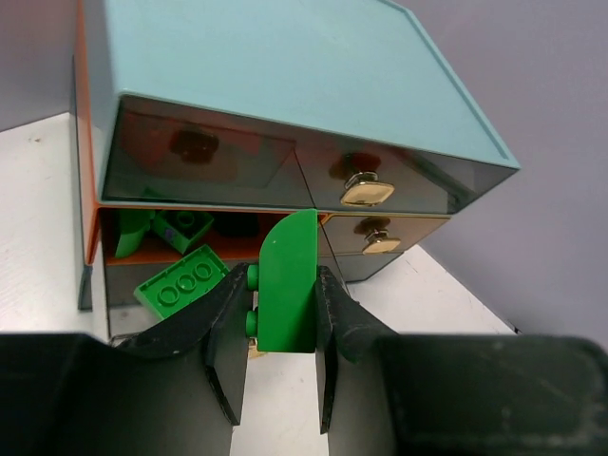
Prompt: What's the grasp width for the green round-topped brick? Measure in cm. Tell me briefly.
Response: roughly 1.9 centimetres

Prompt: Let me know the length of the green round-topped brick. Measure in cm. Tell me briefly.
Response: Best guess, 4.4 centimetres.

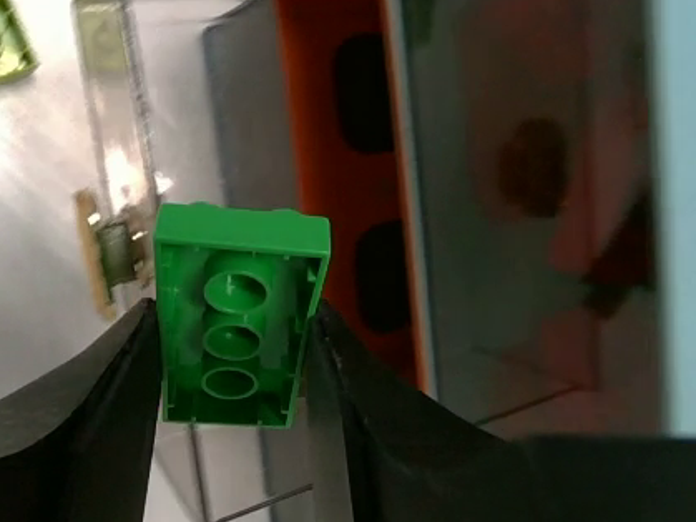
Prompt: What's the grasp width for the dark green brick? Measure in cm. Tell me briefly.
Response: roughly 3.1 centimetres

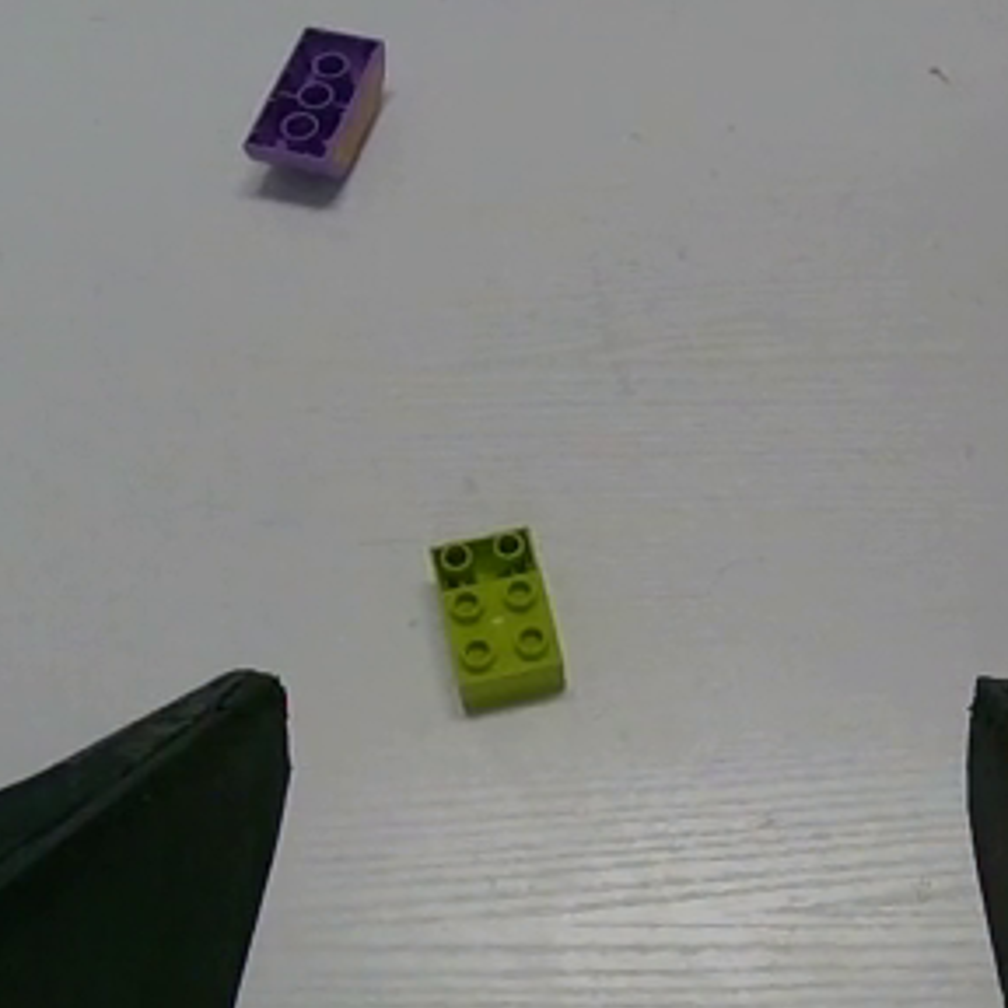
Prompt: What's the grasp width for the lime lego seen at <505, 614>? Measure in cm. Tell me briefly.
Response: roughly 3.0 centimetres

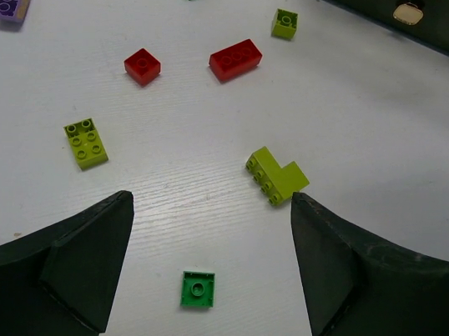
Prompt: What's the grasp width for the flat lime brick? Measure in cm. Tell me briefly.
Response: roughly 3.1 centimetres

